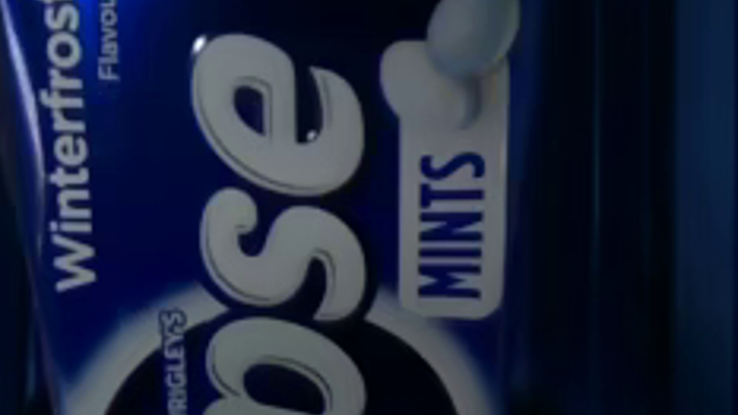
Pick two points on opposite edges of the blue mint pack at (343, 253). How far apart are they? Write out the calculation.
Physical size ≈ 3.1 cm
Edge pixels: (30, 253), (514, 253)
Size in the image = 514 − 30 = 484 px
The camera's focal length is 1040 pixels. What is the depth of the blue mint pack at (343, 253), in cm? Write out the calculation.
Distance from the camera = focal length × physical size / size in the image = 1040 × 3.1 / 484 = 6.7 cm
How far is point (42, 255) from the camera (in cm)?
6.7
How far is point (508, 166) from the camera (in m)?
0.066
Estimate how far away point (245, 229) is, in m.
0.066
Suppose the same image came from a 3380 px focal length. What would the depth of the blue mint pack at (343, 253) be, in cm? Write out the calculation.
Distance from the camera = focal length × physical size / size in the image = 3380 × 3.1 / 484 = 21.6 cm
